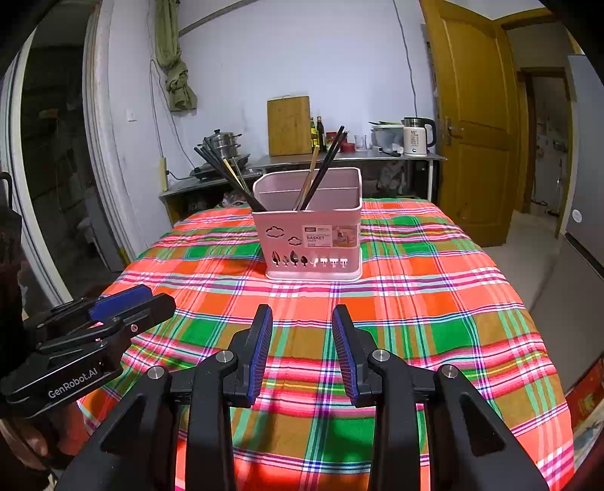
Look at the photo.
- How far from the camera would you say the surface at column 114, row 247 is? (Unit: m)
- 1.422 meters.
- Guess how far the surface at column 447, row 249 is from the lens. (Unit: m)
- 0.341 meters.
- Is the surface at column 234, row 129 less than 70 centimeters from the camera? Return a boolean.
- False
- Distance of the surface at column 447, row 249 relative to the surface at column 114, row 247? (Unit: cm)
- 204.3 centimeters.
